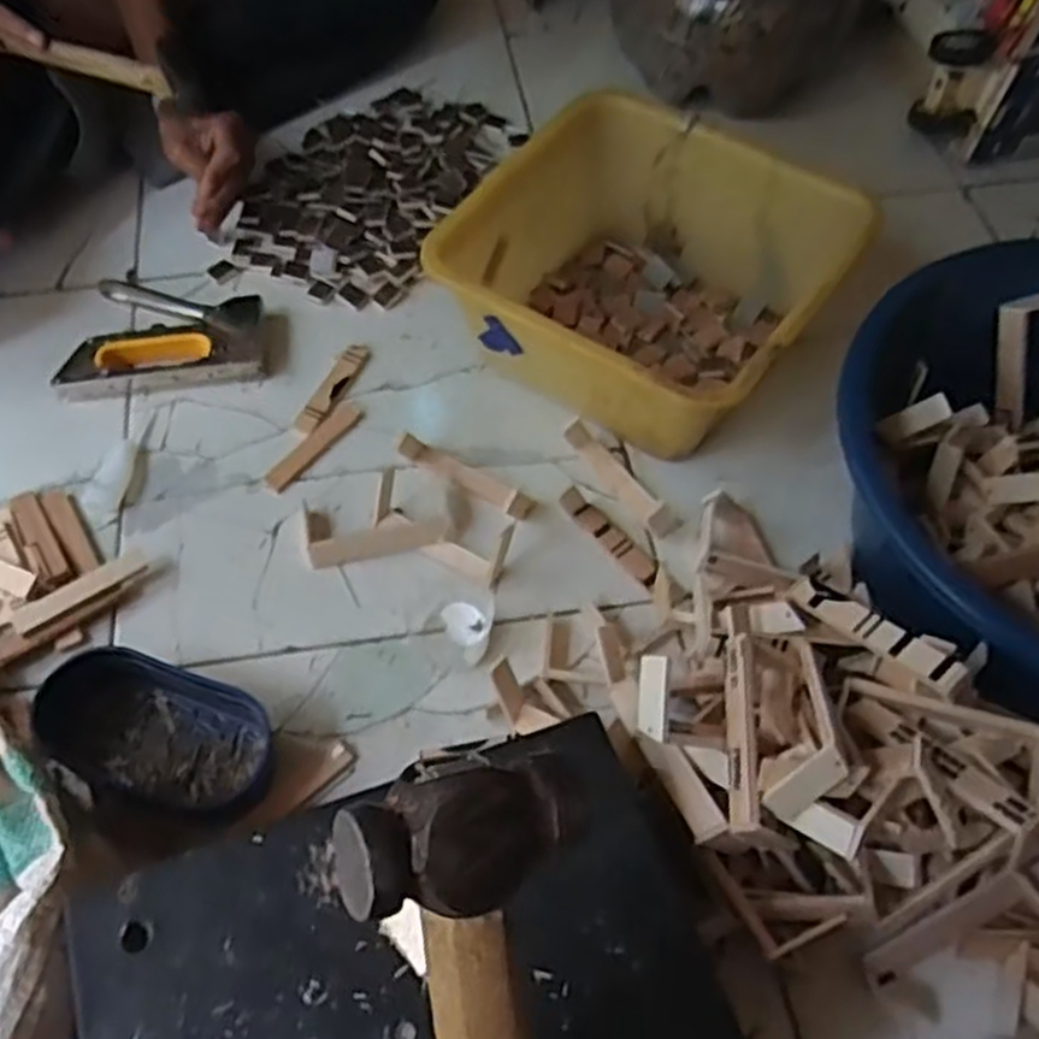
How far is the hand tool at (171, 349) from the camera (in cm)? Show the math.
Opposite edges: (49, 381), (267, 364)
Real size parallel to the image plane ≈ 19.0 cm
Apparent size = sqrt((267 - 49)^2 + (381 - 364)^2) = 219 px
Focal length ≈ 940 px
Distance from the camera = focal length * real size / apparent size = 940 * 19.0 / 219 = 81.6 cm
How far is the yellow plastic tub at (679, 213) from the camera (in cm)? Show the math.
Opposite edges: (731, 134), (538, 391)
Real size parallel to the image plane ≈ 25.4 cm
Apparent size = sqrt((731 - 538)^2 + (391 - 134)^2) = 321 px
Distance from the camera = focal length * real size / apparent size = 940 * 25.4 / 321 = 74.4 cm
